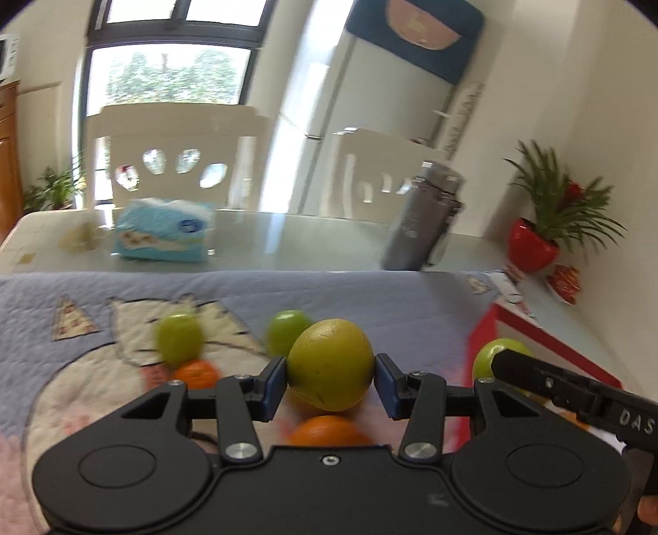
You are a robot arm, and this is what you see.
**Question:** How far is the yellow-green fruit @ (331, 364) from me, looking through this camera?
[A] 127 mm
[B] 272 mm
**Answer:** A

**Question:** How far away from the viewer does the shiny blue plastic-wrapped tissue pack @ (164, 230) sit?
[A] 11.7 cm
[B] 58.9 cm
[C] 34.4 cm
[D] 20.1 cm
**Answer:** C

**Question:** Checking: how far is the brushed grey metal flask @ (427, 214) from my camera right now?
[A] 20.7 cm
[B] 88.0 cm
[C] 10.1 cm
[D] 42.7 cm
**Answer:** D

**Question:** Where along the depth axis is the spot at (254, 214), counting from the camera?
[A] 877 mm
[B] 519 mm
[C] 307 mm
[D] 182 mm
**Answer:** B

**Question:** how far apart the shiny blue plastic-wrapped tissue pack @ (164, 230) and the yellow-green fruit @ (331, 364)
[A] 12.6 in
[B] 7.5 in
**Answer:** A

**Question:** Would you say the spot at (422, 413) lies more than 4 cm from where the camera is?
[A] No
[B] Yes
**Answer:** B

